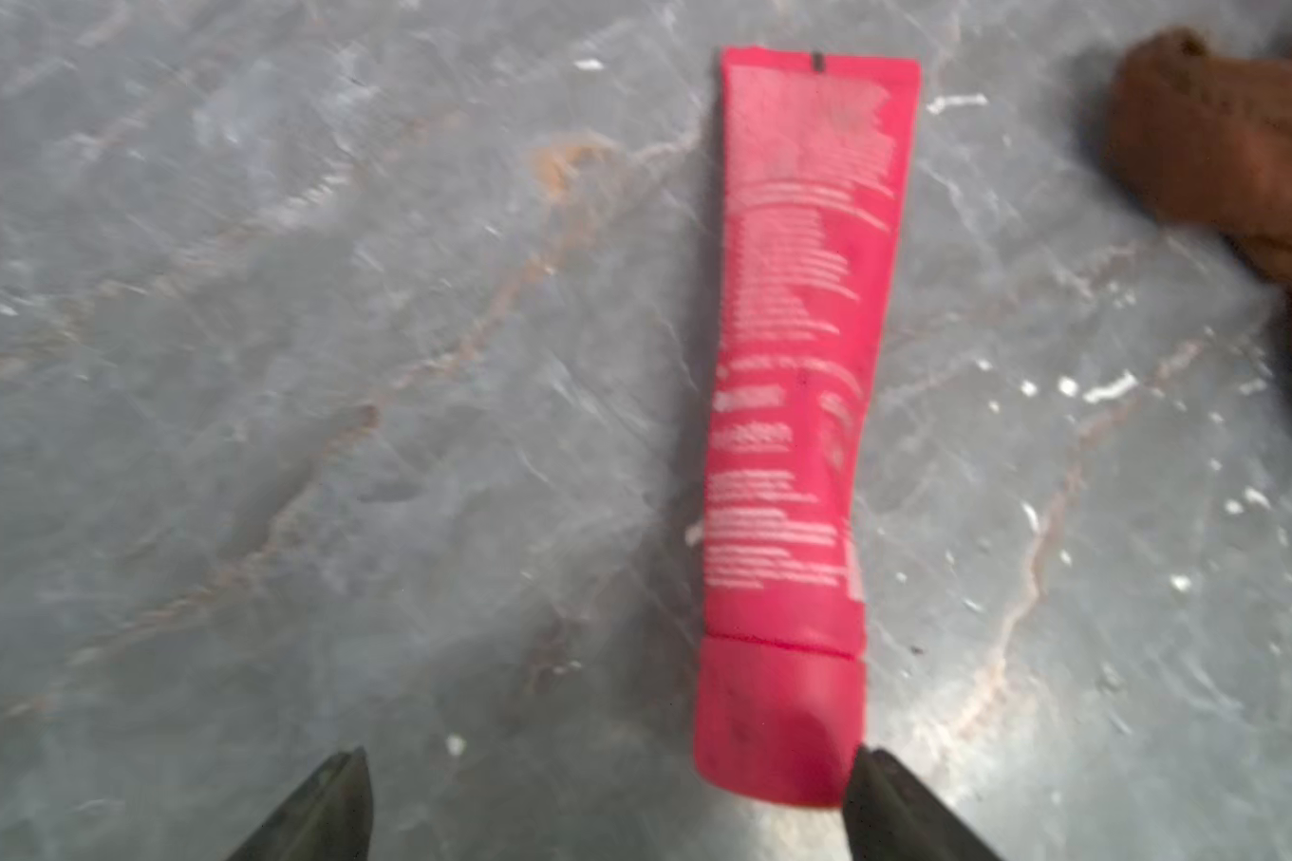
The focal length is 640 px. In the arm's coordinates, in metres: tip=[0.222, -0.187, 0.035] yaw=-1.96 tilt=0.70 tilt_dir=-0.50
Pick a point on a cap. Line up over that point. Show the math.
Cap: at (777, 732)
Going straight down, the gripper lands at: (592, 731)
Gap right in the image ≈ 0.027 m
Gap up in the image ≈ 0.005 m
Image right, in the arm's axes = (cos(yaw), sin(yaw)) = (cos(-1.96), sin(-1.96)) = (-0.379, -0.925)
Image up, in the arm's axes = (-sin(yaw), cos(yaw)) = (0.925, -0.379)
Move = gap right * image right + gap up * image up = 0.027 * (-0.379, -0.925) + 0.005 * (0.925, -0.379) = (-0.006, -0.027) m
New position = tip + move = (0.222, -0.187) + (-0.006, -0.027) = (0.216, -0.214) m
Length of the move = sqrt((-0.006)^2 + (-0.027)^2) = 0.028 m
Lined up before the move (within 0.02 m)? 0.028 >= 0.02, so no
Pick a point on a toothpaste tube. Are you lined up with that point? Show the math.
Toothpaste tube: at (795, 437)
Going straight down, the gripper lands at: (592, 731)
Gap right in the image ≈ 0.035 m
Gap up in the image ≈ 0.050 m
Image right, in the arm's axes = (cos(yaw), sin(yaw)) = (cos(-1.96), sin(-1.96)) = (-0.379, -0.925)
Image up, in the arm's axes = (-sin(yaw), cos(yaw)) = (0.925, -0.379)
Move = gap right * image right + gap up * image up = 0.035 * (-0.379, -0.925) + 0.050 * (0.925, -0.379) = (0.033, -0.051) m
New position = tip + move = (0.222, -0.187) + (0.033, -0.051) = (0.255, -0.238) m
Length of the move = sqrt(0.033^2 + (-0.051)^2) = 0.061 m
Lined up (within 0.02 m)? 0.061 >= 0.02, so no
